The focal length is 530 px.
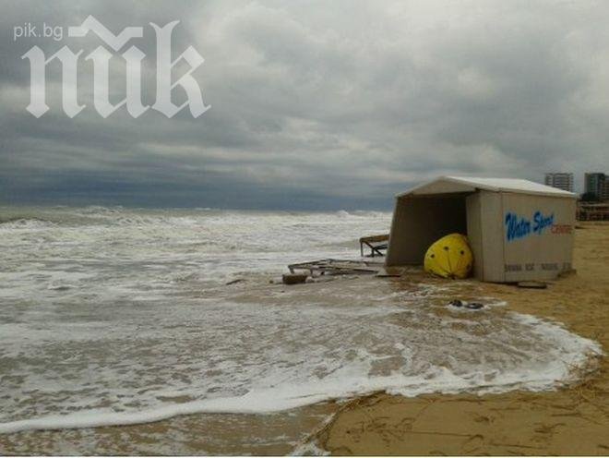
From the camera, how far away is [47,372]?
5.36 meters

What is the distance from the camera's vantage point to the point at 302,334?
664cm

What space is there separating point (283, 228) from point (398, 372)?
34.3 metres

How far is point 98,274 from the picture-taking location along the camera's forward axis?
46.3 ft

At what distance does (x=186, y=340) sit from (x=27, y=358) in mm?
1752

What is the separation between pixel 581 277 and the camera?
12055 millimetres

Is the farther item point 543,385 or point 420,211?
point 420,211

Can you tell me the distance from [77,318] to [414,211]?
8.95 m

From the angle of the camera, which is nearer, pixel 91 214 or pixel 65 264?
pixel 65 264

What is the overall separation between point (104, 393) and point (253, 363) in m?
1.47

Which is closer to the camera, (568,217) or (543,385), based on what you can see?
(543,385)

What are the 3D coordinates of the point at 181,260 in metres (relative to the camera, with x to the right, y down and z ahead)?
(-4.19, 1.08, 18.08)

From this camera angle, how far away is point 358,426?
12.5ft

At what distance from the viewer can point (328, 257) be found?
1886 centimetres

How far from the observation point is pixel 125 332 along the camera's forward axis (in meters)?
7.07

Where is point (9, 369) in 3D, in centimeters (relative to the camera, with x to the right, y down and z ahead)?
(-304, 145, 547)

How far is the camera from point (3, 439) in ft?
12.3

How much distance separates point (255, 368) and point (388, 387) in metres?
1.39

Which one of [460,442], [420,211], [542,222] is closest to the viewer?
[460,442]

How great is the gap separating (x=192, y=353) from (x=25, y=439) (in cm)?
233

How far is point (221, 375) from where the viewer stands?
5133 millimetres

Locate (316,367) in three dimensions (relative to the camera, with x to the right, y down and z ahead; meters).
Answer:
(0.11, 1.37, 5.27)

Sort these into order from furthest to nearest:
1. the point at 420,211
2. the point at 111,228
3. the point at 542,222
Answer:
the point at 111,228
the point at 420,211
the point at 542,222
